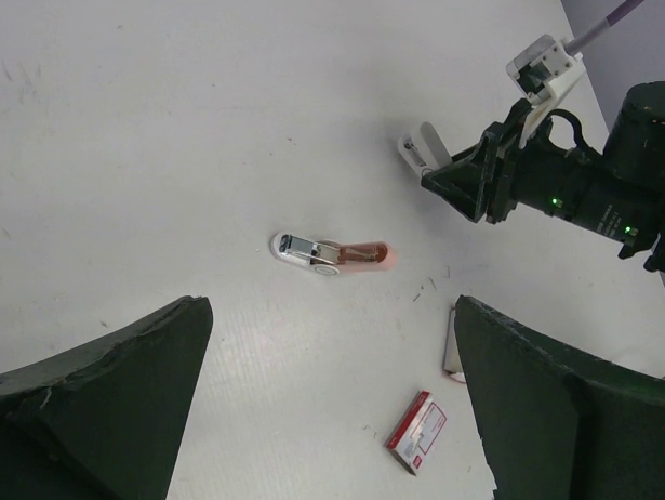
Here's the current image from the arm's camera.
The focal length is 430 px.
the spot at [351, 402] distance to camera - 38.9 cm
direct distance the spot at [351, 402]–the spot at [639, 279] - 55.2 cm
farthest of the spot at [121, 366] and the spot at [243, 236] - The spot at [243, 236]
